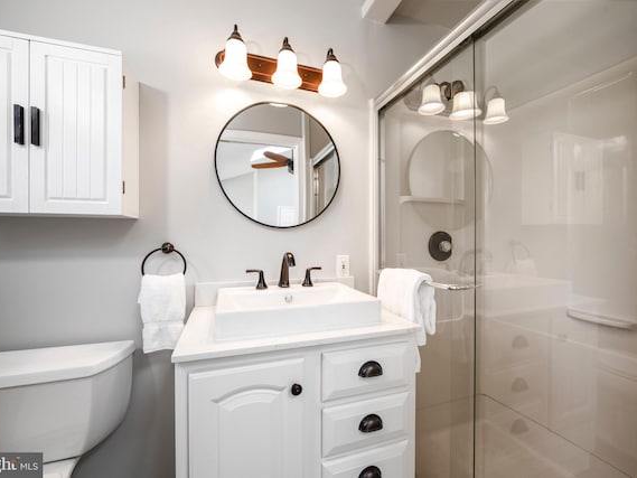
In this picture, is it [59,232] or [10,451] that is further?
[59,232]

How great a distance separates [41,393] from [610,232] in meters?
1.80

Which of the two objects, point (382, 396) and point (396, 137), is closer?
point (382, 396)

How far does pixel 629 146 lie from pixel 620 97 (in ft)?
0.44

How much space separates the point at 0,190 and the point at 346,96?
1.51m

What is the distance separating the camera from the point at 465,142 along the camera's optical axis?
3.71 ft

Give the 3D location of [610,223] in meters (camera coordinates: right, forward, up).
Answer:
(0.81, 0.80, 0.04)

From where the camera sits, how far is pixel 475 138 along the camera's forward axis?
1.09 meters

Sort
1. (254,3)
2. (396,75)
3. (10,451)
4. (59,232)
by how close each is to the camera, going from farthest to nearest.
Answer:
(396,75)
(254,3)
(59,232)
(10,451)

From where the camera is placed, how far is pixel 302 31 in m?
1.55

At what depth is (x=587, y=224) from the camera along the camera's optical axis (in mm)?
838

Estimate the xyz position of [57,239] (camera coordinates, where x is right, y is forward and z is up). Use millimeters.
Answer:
(-1069, 1227, 0)

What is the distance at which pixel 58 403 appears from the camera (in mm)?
997

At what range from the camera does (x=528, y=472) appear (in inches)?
39.2

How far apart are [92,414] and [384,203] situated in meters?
1.52

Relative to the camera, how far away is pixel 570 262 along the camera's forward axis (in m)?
0.88

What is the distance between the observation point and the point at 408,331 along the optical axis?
42.1 inches

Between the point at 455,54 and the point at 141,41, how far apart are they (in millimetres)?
1347

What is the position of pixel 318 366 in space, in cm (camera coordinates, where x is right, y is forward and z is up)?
(0, 98, -43)

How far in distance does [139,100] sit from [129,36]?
0.89 ft

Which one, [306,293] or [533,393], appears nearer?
[533,393]

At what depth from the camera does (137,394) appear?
1.30 m

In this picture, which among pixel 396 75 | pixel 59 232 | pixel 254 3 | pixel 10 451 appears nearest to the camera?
pixel 10 451
